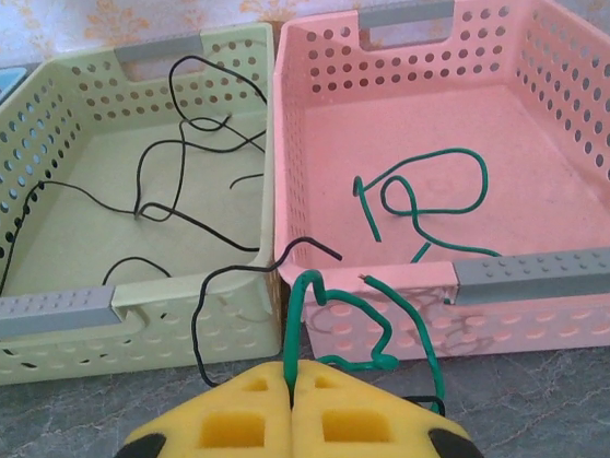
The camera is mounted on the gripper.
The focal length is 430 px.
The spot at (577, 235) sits 26.3 centimetres from the camera.
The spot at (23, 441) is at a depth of 21.5 centimetres.
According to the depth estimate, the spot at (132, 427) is 21.4 centimetres from the camera.
